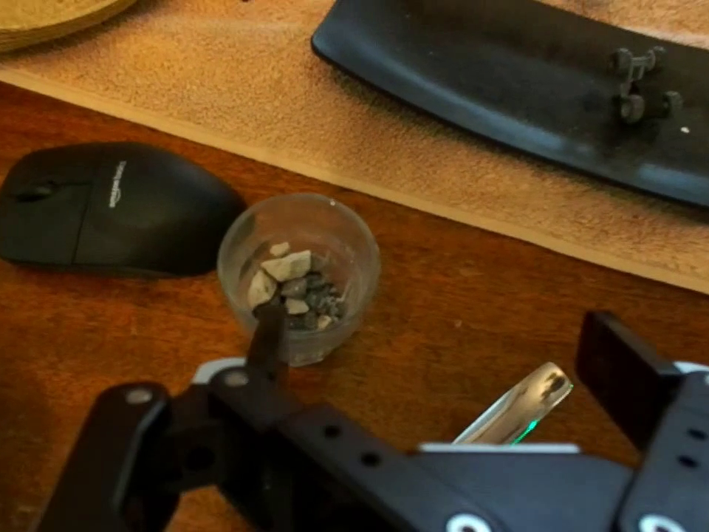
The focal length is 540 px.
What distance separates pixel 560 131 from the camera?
0.269 meters

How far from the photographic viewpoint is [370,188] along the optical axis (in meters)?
0.259

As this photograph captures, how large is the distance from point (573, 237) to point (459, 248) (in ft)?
0.175

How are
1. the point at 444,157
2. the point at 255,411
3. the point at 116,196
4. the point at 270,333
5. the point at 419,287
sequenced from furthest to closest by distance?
the point at 444,157 → the point at 419,287 → the point at 116,196 → the point at 270,333 → the point at 255,411

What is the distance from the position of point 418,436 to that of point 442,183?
4.64 inches

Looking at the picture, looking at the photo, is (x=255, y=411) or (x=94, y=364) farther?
(x=94, y=364)

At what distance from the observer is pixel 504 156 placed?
0.271 meters

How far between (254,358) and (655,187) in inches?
8.23

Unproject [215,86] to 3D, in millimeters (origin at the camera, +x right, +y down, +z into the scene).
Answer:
(-72, -93, 276)

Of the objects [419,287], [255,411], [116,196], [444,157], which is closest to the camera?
[255,411]

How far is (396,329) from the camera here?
23.2 centimetres

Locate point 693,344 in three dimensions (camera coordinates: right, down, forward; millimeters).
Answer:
(146, 34, 241)

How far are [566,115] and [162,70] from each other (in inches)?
8.19

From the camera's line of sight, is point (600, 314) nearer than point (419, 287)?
Yes

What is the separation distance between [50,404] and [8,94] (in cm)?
16.6

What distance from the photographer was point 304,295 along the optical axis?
0.198 metres

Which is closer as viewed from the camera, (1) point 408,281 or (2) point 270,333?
(2) point 270,333

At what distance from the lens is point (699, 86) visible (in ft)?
0.943

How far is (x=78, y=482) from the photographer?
0.083 m

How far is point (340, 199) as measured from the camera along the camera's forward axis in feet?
0.844

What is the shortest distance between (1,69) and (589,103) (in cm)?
30.3

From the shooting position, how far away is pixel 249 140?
0.869ft

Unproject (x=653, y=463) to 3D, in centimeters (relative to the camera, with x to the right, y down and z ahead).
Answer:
(4.6, 3.1, 8.6)
